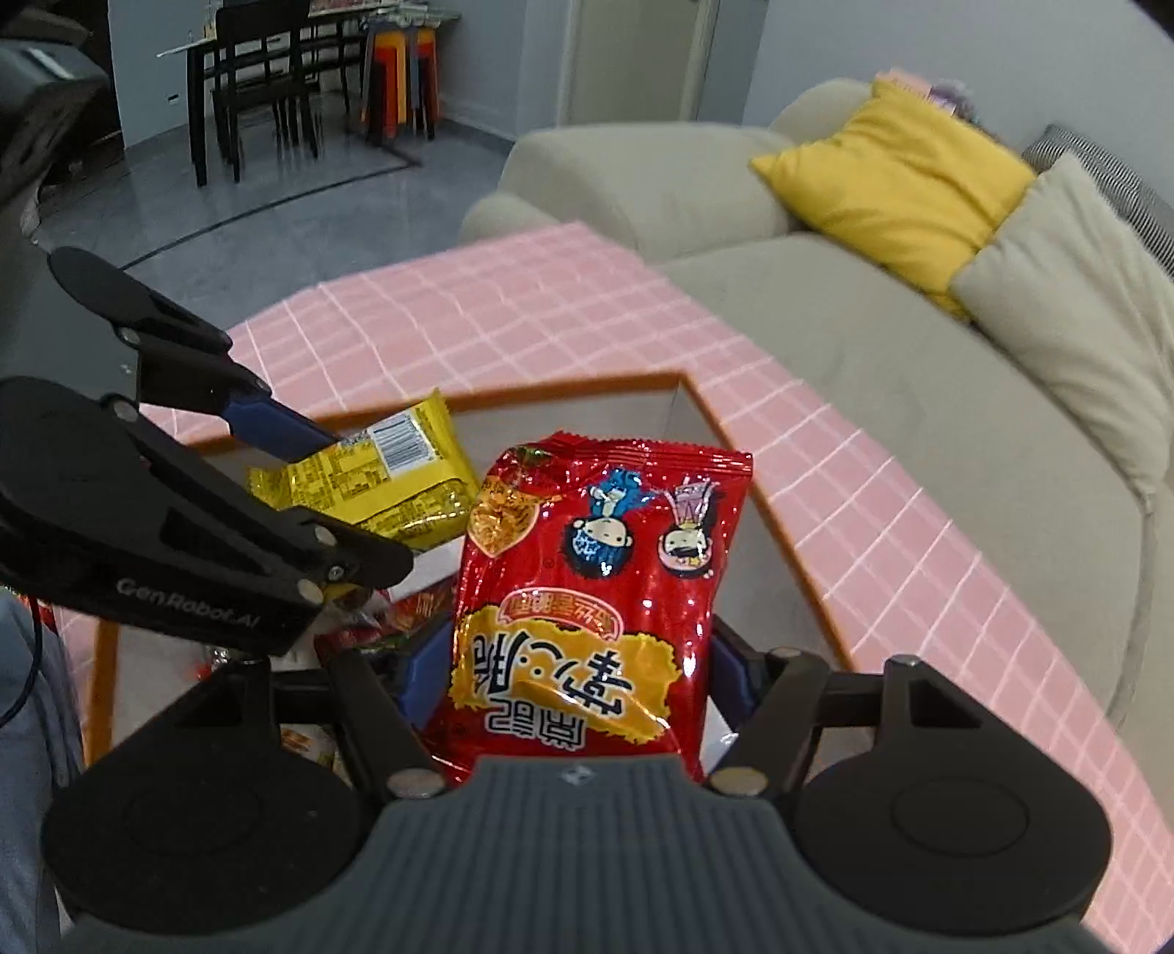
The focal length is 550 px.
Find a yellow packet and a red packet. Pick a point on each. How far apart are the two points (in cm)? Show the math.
Yellow packet: pixel (401, 478), depth: about 18.0 cm
Red packet: pixel (596, 548), depth: about 12.9 cm
Difference in the image plane: about 6.8 cm
Depth difference = 18.0 - 12.9 = 5.1 cm
Straight-line distance = sqrt(difference in the image plane^2 + depth difference^2) = sqrt(6.8^2 + 5.1^2) = 8.5 cm
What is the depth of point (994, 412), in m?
0.47
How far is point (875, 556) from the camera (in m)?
0.35
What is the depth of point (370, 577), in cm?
15.9
